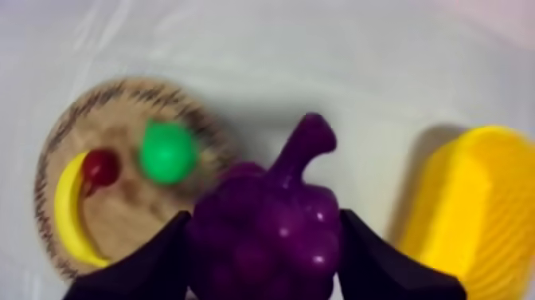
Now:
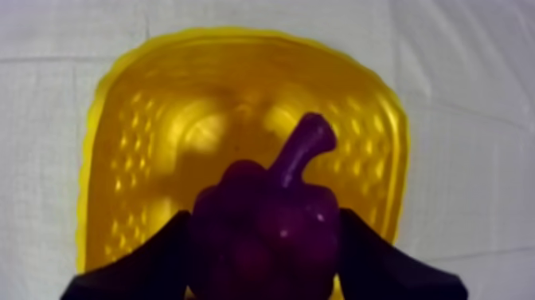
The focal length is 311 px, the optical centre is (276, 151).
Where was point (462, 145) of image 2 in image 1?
out of view
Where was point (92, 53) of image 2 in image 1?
[378, 106]
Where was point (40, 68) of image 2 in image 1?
[332, 103]
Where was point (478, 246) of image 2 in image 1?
out of view
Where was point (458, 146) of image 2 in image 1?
out of view
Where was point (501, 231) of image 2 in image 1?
out of view
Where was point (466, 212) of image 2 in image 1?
out of view
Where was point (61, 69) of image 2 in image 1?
[353, 110]
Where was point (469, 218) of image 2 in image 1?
out of view
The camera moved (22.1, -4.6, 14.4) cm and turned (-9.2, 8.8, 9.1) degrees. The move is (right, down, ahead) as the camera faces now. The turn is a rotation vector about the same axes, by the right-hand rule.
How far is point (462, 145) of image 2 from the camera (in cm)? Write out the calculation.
In image 1: out of view, so can't triangulate
Depth by eye ≈ 29.7 cm
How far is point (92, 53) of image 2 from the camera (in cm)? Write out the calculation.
In image 1: (378, 106)
Lens distortion: too large to triangulate
Depth by eye ≈ 23.3 cm
